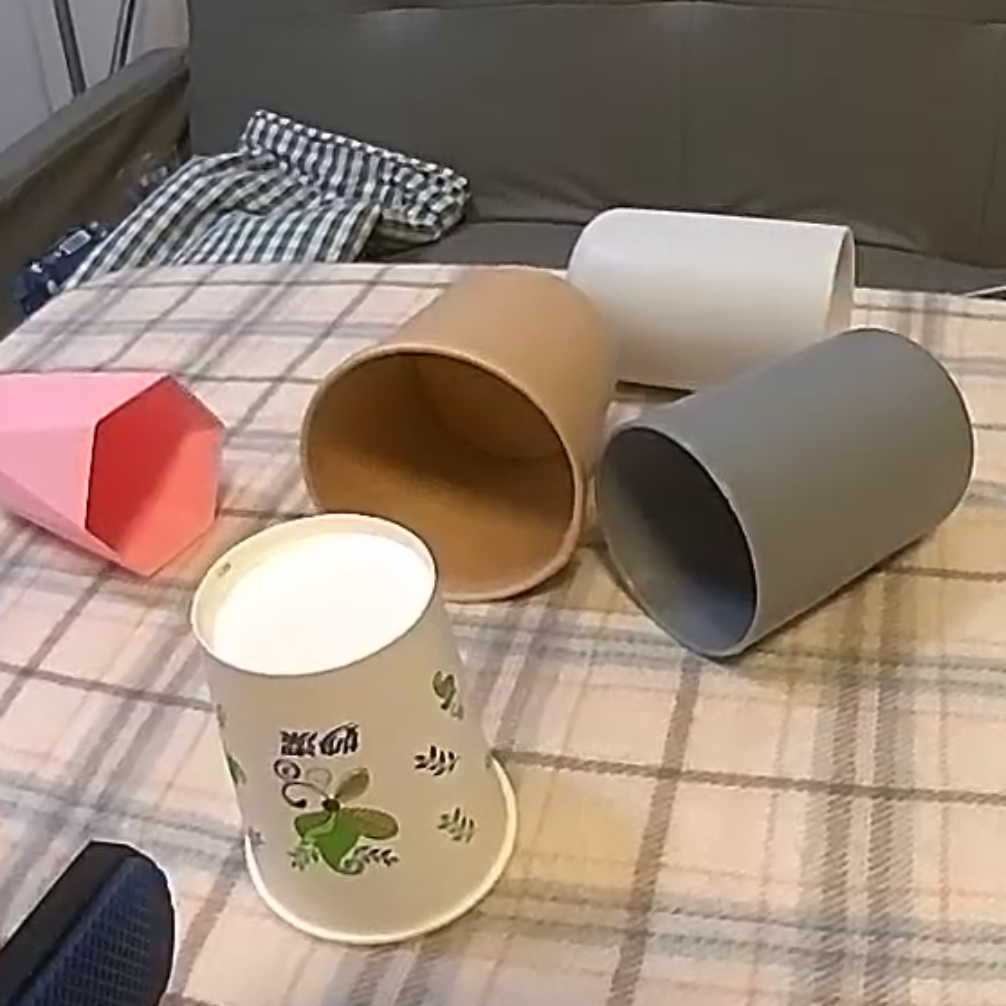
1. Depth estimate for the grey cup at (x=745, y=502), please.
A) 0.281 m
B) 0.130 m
A
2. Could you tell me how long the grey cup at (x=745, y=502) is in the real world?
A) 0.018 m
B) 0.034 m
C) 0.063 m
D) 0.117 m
D
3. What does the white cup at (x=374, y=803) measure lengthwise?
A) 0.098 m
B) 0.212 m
A
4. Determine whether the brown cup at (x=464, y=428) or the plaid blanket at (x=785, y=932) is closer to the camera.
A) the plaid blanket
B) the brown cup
A
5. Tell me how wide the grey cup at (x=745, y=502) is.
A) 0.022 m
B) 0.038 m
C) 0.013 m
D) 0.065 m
D
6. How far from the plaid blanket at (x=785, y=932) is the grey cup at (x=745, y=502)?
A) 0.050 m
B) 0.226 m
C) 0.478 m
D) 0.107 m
D
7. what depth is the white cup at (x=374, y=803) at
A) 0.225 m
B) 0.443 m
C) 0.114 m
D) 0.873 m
A
